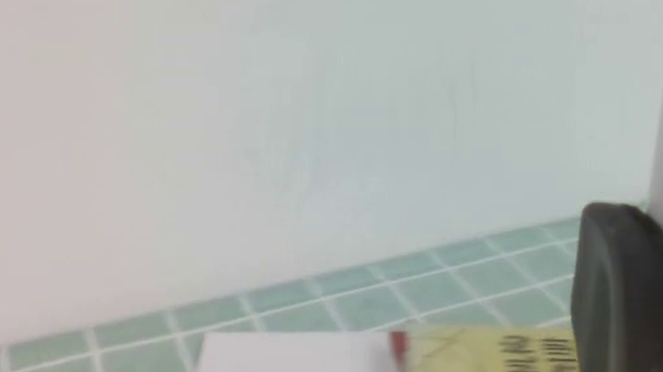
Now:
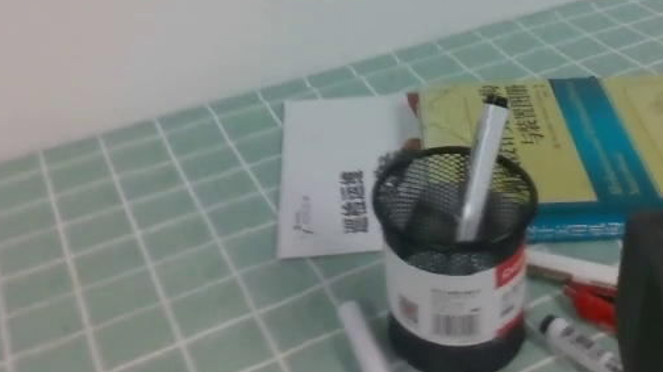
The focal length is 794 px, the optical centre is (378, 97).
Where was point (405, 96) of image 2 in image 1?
[387, 337]
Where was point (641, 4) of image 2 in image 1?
out of view
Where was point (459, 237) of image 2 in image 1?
out of view
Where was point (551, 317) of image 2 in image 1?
out of view
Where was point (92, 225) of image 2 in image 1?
out of view
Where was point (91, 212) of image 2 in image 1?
out of view
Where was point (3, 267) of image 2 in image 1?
out of view
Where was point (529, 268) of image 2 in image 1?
out of view
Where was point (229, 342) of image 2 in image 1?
out of view
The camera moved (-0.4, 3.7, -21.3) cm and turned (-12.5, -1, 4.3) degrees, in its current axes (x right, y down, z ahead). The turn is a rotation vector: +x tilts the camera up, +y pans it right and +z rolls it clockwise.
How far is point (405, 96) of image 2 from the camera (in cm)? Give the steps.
Match in image 1: (387, 337)
Lens distortion: small
Corrected for the turn = (387, 337) rotated by (12.5, 1, -4.3) degrees = (411, 155)
Parallax in y = 155 - 96 = 59 px
Pixels from centre = 155 - 97 = 58 px
Depth = (focal length × move down - pixels from centre × move ahead) / parallax = (794 × 3.7 - 58 × (-21.3)) / 59 = (2937.8 - (-1235.4)) / 59 = 4173.2 / 59 = 70.7 cm
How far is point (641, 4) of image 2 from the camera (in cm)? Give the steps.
Match in image 1: out of view, so can't triangulate
Estimated depth ≈ 86.1 cm
